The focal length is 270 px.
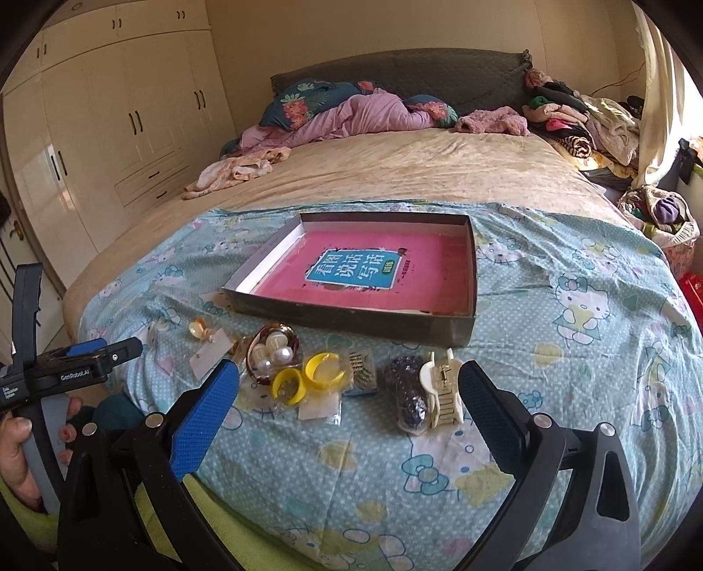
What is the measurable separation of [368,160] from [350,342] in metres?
0.769

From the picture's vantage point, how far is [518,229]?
1.295 ft

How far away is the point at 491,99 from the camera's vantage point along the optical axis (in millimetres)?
1364

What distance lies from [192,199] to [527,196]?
1234 millimetres

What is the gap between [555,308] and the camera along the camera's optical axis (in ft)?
0.816

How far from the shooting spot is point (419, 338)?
0.855 ft

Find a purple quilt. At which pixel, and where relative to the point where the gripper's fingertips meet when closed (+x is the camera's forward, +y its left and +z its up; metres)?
(365, 117), offset (1.178, -0.091, 1.008)

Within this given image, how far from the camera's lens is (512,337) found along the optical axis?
240 millimetres

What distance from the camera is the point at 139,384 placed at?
26.9cm

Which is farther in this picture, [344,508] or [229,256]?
[229,256]

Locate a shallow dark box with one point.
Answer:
[468,259]

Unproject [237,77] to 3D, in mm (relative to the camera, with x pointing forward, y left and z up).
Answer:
(2017, 1190, 2243)

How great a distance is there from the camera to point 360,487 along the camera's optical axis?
6.80 inches

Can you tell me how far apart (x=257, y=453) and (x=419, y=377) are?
0.163m

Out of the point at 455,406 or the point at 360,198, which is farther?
the point at 360,198

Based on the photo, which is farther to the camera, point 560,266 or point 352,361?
point 560,266

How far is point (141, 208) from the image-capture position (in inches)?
66.79

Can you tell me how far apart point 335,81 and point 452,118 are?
3.548 feet

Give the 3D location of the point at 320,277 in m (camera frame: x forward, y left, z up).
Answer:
(0.371, 0.040, 0.015)
